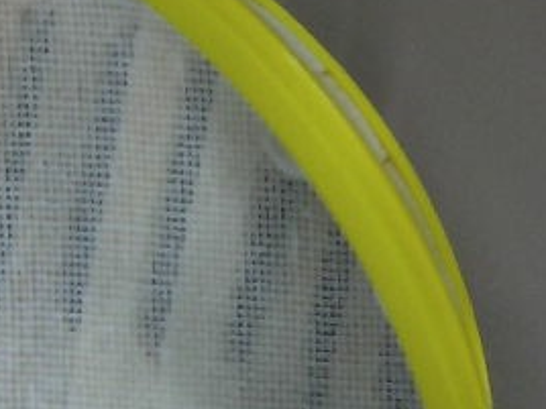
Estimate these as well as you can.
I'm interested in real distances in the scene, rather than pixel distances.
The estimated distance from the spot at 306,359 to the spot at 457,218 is 4.7 cm.
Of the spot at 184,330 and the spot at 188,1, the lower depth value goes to the spot at 188,1.
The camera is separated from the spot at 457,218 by 19.0 cm.
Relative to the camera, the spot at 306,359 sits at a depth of 16.3 cm.
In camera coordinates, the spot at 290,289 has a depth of 16.2 cm.
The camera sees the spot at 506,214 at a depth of 18.8 cm.
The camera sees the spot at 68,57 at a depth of 16.4 cm.
